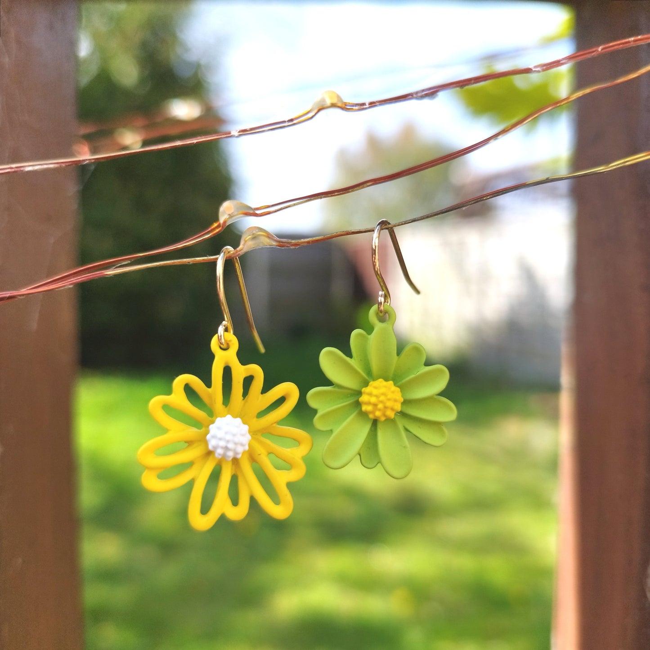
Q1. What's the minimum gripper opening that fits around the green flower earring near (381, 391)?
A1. Approx. 22mm.

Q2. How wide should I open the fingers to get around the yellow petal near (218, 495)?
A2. Approx. 5mm.

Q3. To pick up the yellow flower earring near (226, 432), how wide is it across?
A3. Approx. 25mm.

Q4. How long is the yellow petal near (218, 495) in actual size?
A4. Approx. 11mm.

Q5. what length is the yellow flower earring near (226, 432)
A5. Approx. 42mm.

